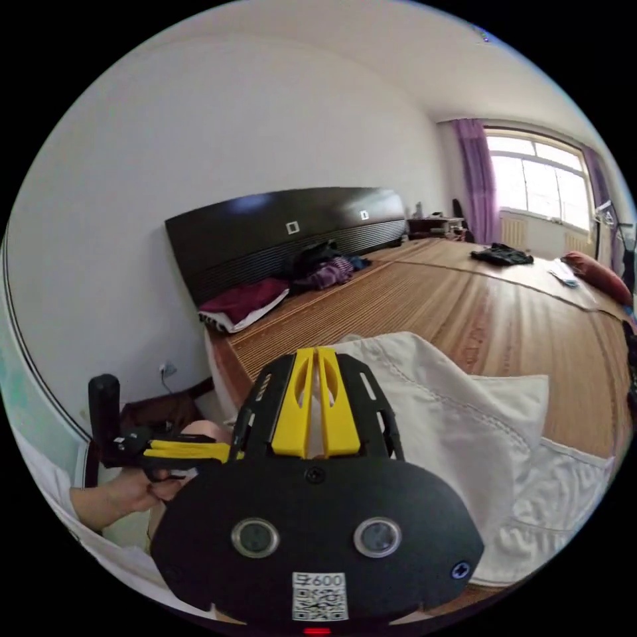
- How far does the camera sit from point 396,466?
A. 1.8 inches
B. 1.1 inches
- A.
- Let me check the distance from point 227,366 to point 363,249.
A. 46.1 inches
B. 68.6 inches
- B.
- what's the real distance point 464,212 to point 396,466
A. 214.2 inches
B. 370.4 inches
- A.
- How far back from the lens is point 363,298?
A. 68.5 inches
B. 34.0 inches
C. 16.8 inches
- B.
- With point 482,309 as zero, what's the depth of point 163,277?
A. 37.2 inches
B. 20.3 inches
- B.
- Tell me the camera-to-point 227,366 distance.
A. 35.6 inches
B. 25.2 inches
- B.
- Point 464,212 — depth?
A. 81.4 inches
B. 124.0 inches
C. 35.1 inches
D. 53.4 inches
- B.
